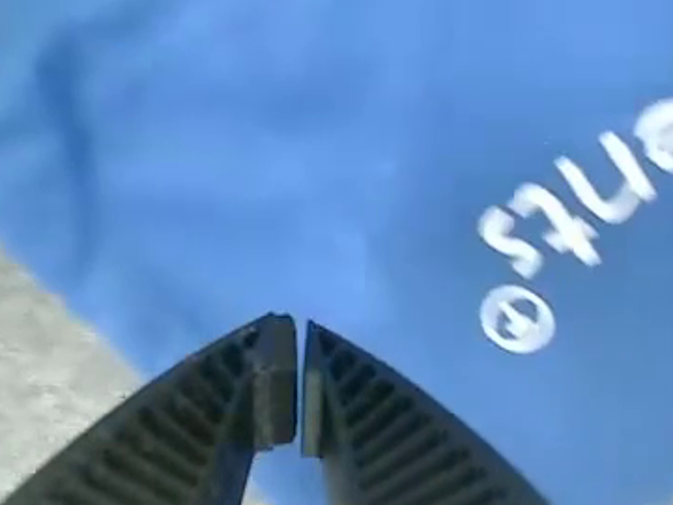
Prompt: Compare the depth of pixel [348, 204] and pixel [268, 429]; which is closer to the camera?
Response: Pixel [268, 429]

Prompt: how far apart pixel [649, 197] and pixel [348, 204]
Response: Around 5.8 centimetres

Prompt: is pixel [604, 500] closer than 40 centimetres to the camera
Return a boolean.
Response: True

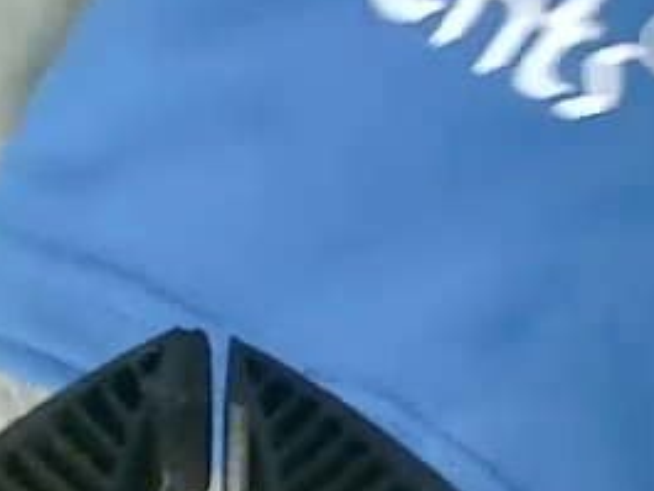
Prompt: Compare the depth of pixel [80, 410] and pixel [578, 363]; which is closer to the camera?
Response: Pixel [80, 410]

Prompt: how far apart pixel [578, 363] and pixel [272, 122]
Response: Around 7.6 centimetres

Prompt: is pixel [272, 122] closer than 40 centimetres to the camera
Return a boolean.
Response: True

